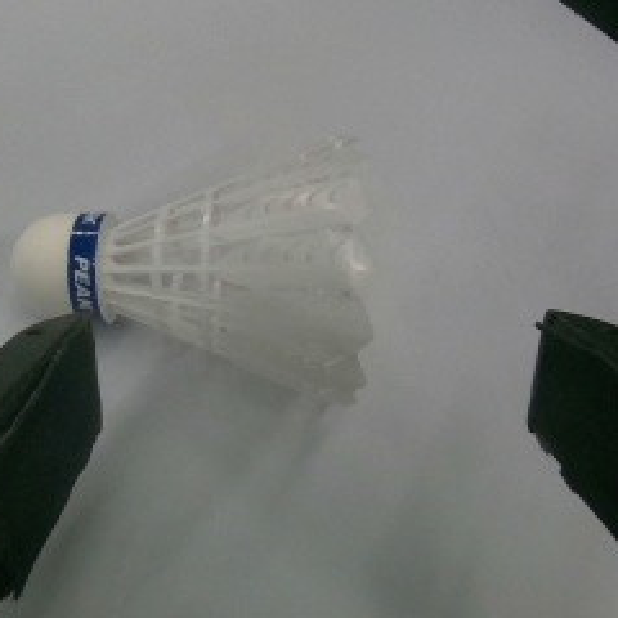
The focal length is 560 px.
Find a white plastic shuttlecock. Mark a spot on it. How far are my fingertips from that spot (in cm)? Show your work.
Where the fingertips would meet: pixel (308, 346), depth ≈ 11.4 cm
White plastic shuttlecock: pixel (235, 269), depth ≈ 11.2 cm
Forward = object depth - fingertip depth = 11.2 - 11.4 = -0.2 cm
Right of the fingertips ≈ -1.5 cm
Down from the fingertips ≈ -1.5 cm
Straight-line distance = √(forward² + right² + down²) = √((-0.2)² + (-1.5)² + (-1.5)²) = 2.1 cm
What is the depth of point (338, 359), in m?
0.114
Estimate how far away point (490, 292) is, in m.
0.186
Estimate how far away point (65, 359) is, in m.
0.085
